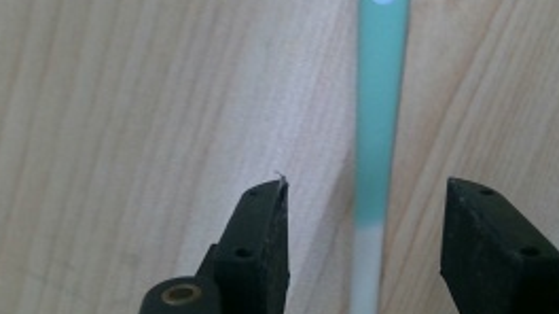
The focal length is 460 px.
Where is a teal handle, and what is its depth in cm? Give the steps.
Location: (373, 60)
Edges: (359, 79), (402, 81)
Span in pixels = √((402 − 359)² + (81 − 79)²) = 43 px
Actual span ≈ 1.3 cm
Depth = focal length × actual span / span in pixels = 460 × 1.3 / 43 = 13.9 cm
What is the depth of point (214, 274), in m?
0.075
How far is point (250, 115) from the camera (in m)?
0.146
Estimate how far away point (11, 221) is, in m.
0.162
